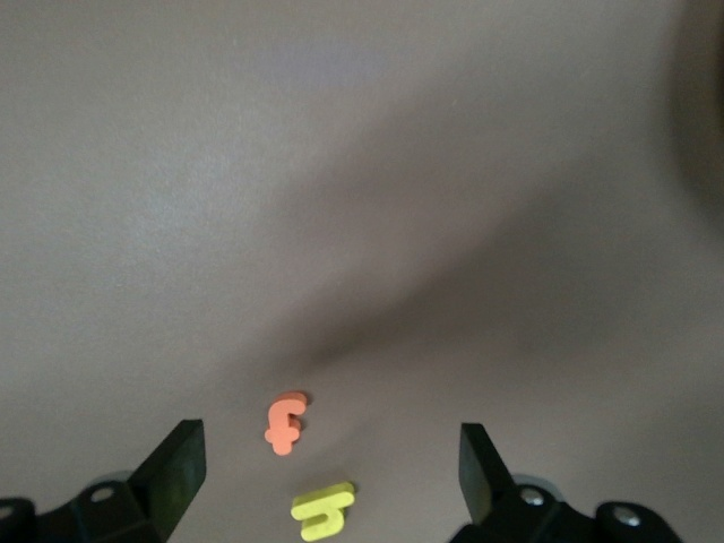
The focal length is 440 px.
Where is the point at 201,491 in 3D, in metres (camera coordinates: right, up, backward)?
(-0.086, -0.115, -0.230)

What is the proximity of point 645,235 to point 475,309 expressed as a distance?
87 mm

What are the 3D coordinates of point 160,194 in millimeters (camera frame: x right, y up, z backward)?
(-92, 36, -196)

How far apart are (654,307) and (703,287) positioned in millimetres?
25

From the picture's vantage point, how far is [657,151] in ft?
0.646

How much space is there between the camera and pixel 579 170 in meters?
0.199

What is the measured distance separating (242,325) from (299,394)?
0.145 feet

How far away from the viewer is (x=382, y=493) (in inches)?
9.15

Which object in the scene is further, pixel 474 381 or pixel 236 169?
pixel 474 381

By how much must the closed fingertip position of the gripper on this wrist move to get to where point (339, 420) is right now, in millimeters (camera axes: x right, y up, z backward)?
(-2, -15, -59)

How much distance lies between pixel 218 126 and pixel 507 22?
0.132m

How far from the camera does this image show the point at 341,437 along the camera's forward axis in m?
0.224

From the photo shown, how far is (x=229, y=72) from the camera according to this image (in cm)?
18.6

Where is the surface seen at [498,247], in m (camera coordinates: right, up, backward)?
(0.063, 0.012, -0.205)

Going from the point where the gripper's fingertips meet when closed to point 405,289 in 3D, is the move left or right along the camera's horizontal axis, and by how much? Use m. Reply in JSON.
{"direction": "right", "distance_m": 0.030}

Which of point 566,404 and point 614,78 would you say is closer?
point 614,78

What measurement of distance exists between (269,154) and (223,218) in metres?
0.036

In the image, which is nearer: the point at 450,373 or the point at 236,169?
the point at 236,169

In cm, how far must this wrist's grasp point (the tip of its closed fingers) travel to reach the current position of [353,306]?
6.4

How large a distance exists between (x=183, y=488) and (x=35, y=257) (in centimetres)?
13.9

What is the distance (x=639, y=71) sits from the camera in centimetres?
18.9

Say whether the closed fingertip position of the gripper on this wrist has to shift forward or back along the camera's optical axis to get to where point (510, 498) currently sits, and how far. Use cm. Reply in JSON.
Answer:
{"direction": "back", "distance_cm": 5.9}

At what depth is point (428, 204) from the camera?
20.0 cm

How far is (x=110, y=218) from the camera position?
19.8 cm

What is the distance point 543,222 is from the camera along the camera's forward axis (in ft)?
0.667
